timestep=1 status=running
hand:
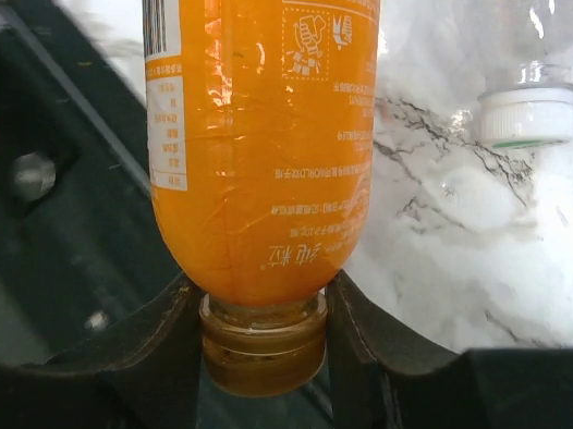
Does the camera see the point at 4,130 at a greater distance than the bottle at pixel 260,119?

yep

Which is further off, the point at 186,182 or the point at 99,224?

the point at 99,224

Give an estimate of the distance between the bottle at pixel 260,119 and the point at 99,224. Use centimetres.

about 20.1 cm

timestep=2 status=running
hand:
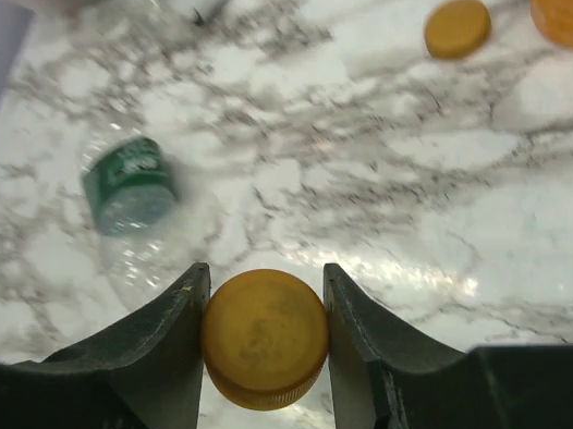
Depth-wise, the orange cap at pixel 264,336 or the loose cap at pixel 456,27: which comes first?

the orange cap

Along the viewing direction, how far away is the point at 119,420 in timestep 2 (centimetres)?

about 6.5 cm

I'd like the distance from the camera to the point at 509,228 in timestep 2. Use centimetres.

about 23.0 cm

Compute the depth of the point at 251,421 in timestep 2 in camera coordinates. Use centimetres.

about 27.6 cm

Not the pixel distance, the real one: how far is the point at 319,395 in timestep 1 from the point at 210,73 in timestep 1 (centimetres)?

about 18.6 cm

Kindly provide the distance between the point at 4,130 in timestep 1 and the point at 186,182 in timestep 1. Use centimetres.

about 24.5 cm

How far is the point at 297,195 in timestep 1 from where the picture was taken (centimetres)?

about 10.2 cm

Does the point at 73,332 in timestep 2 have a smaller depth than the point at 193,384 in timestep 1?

nope

